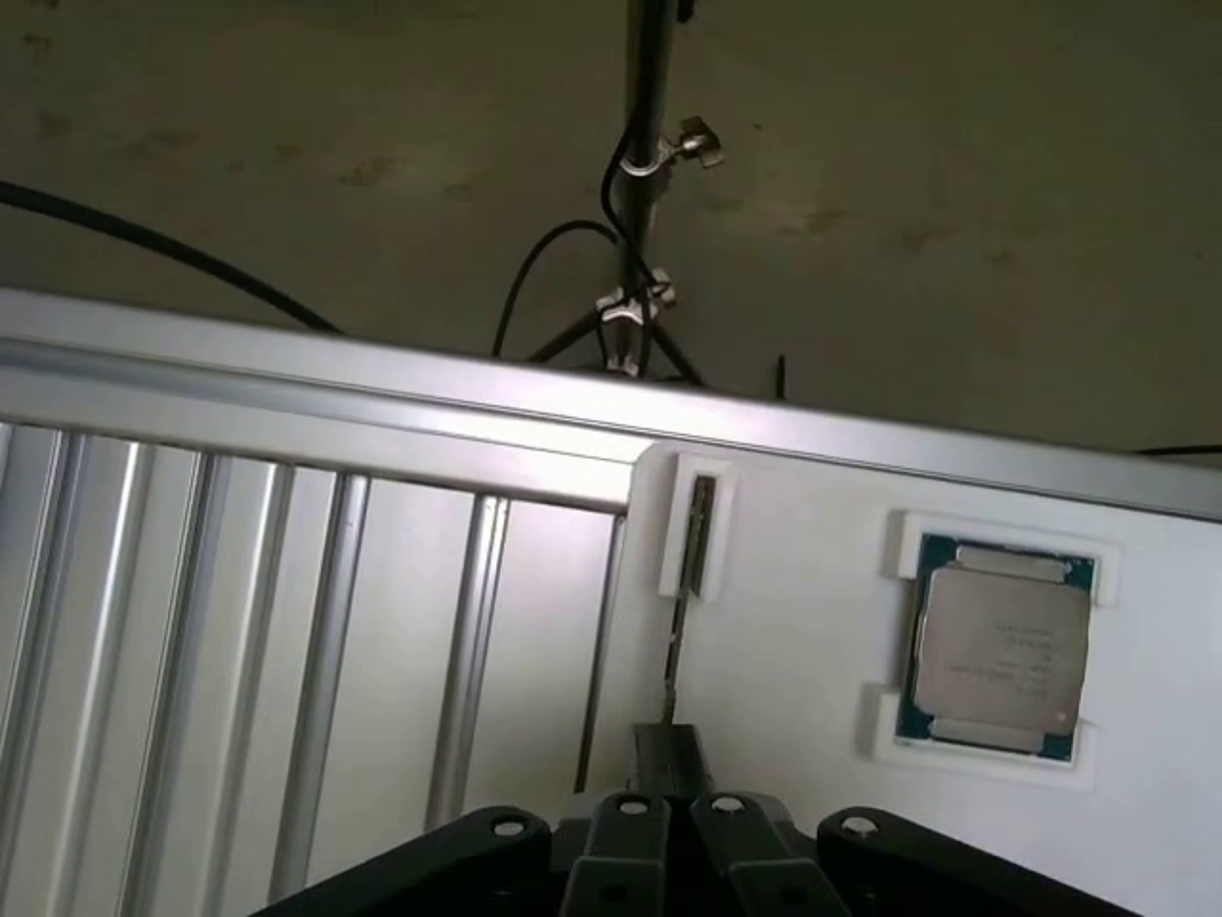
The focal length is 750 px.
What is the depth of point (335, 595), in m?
0.212
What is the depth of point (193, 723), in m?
0.208
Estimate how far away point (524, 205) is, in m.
1.107
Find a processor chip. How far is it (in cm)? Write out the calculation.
Position in the image: (1003, 612)
Opposite edges: (984, 745), (1012, 548)
Size in the image = √((1012 - 984)² + (745 - 548)²) = 199 px
Physical size ≈ 5.1 cm
Depth = focal length × physical size / size in the image = 750 × 5.1 / 199 = 19.2 cm
